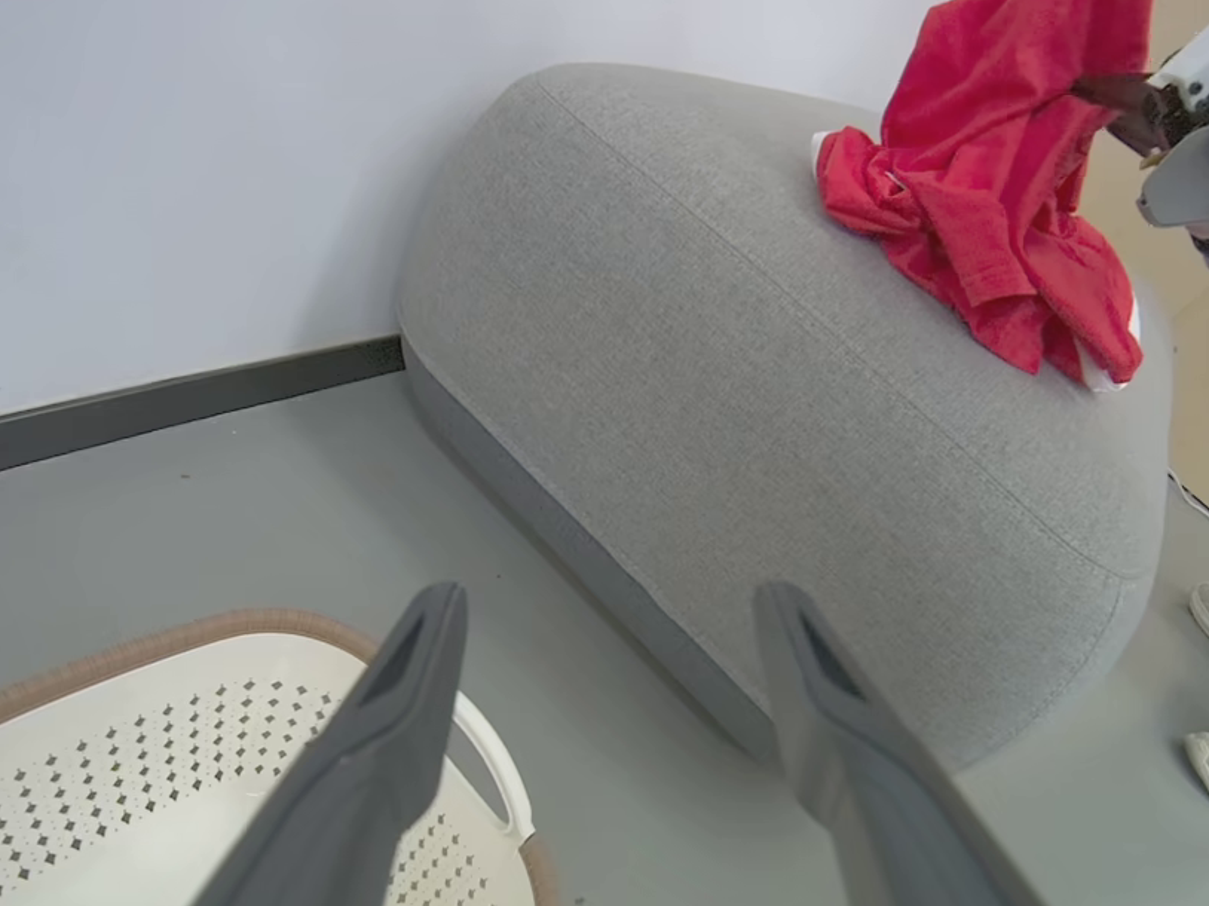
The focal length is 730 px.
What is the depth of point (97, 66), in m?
0.342
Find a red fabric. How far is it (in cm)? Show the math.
Pixel: (960, 192)
Edge pixels: (817, 175), (1079, 183)
Span in pixels = sqrt((1079 - 817)^2 + (183 - 175)^2) = 262 px
Real span: about 14.9 cm
Distance = focal length * real span / span in pixels = 730 * 14.9 / 262 = 41.5 cm
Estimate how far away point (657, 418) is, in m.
0.461
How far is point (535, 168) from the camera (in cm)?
46.7
